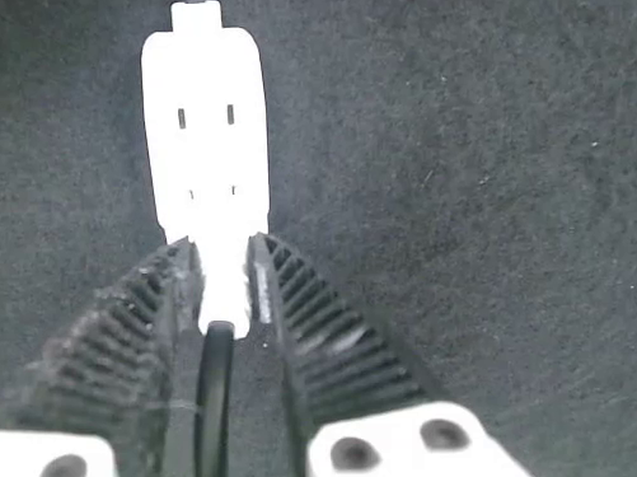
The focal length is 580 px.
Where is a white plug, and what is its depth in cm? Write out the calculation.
Position in the image: (202, 83)
Opposite edges: (198, 5), (217, 319)
Apparent size = sqrt((217 - 198)**2 + (319 - 5)**2) = 315 px
Actual size ~ 7.1 cm
Distance from the camera = focal length * actual size / apparent size = 580 * 7.1 / 315 = 13.1 cm
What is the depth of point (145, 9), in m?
0.14
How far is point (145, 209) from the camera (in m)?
0.16
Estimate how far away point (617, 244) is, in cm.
18.6
